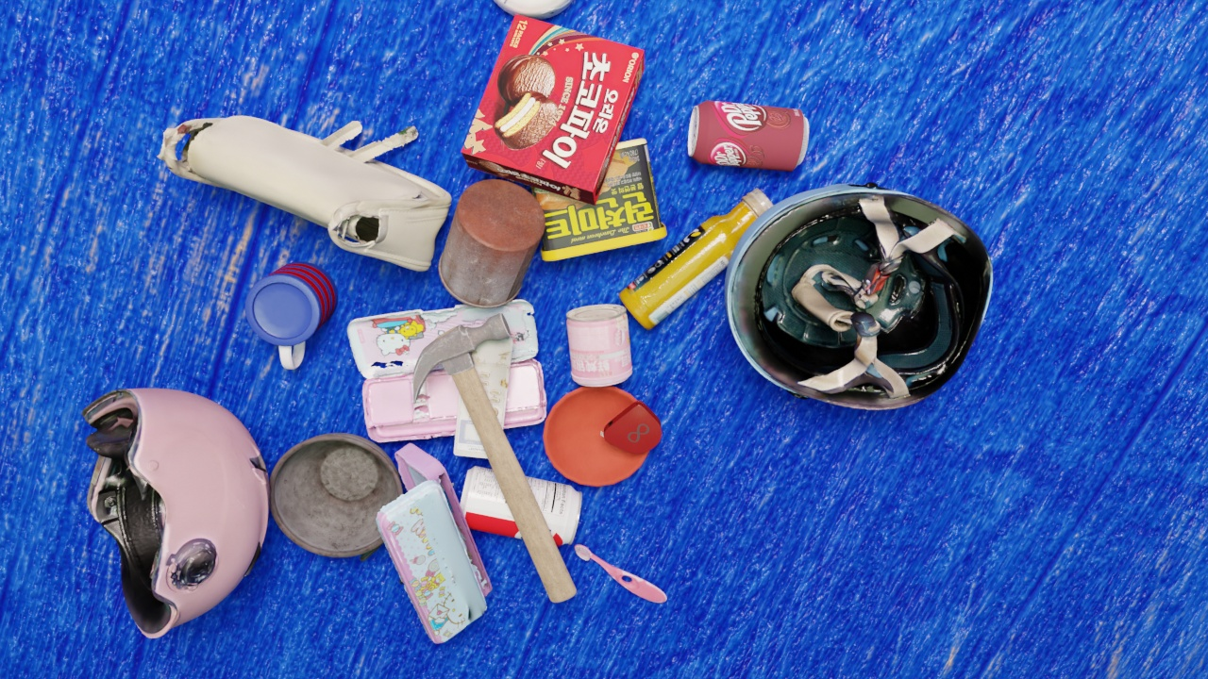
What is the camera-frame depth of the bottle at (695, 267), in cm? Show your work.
Opposite edges: (631, 313), (769, 199)
Actual size across the line of sight: about 19.2 cm
Apparent size = sqrt((769 - 631)^2 + (313 - 199)^2) = 179 px
Focal length: about 870 px
Depth = focal length * actual size / apparent size = 870 * 19.2 / 179 = 93.3 cm
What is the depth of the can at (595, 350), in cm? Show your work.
Opposite edges: (599, 304), (599, 387)
Actual size across the line of sight: about 9.0 cm
Apparent size = 387 - 304 = 83 px
Depth = focal length * actual size / apparent size = 870 * 9.0 / 83 = 94.3 cm
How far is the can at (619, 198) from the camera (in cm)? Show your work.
Opposite edges: (541, 254), (666, 226)
Actual size across the line of sight: about 13.2 cm
Apparent size = sqrt((666 - 541)^2 + (254 - 226)^2) = 128 px
Depth = focal length * actual size / apparent size = 870 * 13.2 / 128 = 89.7 cm
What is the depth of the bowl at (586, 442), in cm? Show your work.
Opposite edges: (545, 453), (646, 453)
Actual size across the line of sight: about 11.4 cm
Apparent size = 646 - 545 = 101 px
Depth = focal length * actual size / apparent size = 870 * 11.4 / 101 = 98.2 cm
